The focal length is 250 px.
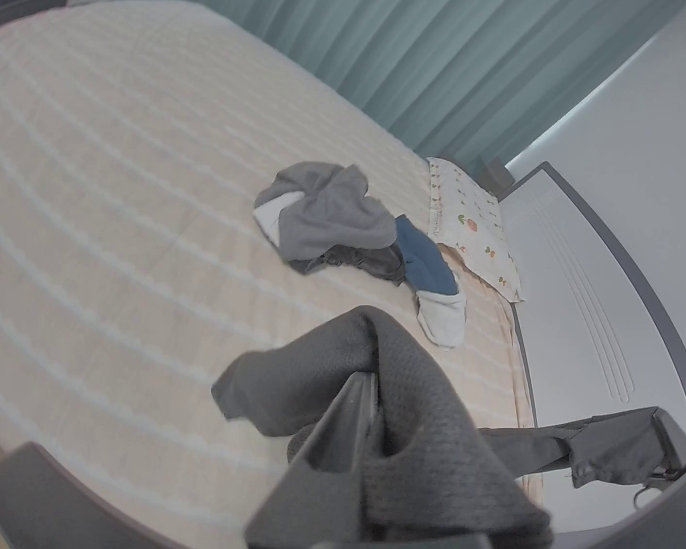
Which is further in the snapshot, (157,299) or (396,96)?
(396,96)

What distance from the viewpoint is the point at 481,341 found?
618 millimetres

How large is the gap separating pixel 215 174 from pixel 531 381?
94.3cm

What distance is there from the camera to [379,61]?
108.0cm

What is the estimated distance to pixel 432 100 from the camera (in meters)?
1.17

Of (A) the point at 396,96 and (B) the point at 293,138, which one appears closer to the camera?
(B) the point at 293,138

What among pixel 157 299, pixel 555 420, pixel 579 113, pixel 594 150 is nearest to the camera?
pixel 157 299

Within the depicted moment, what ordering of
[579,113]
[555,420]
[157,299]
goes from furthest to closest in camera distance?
[579,113], [555,420], [157,299]

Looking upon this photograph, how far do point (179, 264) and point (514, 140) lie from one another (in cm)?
175.0

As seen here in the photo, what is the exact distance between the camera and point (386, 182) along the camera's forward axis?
77.4 cm

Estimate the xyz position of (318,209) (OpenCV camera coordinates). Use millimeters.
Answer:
(-41, -105, 404)

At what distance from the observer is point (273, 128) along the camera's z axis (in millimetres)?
593

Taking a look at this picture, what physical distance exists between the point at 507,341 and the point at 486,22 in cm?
150.8

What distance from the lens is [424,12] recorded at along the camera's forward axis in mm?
824

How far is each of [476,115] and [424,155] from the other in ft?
1.36

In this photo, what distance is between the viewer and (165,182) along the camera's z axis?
360 millimetres

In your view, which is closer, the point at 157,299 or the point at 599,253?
the point at 157,299

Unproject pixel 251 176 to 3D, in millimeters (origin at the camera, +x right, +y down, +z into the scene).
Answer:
(-188, -191, 473)

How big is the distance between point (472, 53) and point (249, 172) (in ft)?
4.43

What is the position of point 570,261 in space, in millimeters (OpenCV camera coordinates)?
(757, -24, 639)

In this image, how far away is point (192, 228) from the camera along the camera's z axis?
0.36 meters

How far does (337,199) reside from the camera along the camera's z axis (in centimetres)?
41.2

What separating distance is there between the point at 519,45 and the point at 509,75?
18.0 centimetres
